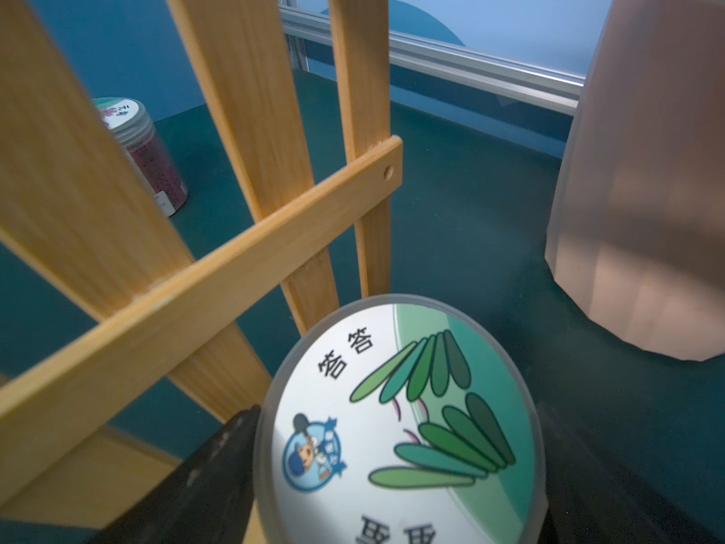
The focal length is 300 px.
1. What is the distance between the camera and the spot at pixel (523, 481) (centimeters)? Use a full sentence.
The spot at pixel (523, 481) lies at roughly 7.7 cm from the camera.
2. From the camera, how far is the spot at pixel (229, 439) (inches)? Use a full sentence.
Along the camera's viewing axis, the spot at pixel (229, 439) is 3.5 in out.
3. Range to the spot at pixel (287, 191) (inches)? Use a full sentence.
Seen from the camera, the spot at pixel (287, 191) lies at a depth of 3.4 in.
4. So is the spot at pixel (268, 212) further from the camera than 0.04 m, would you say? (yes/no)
yes
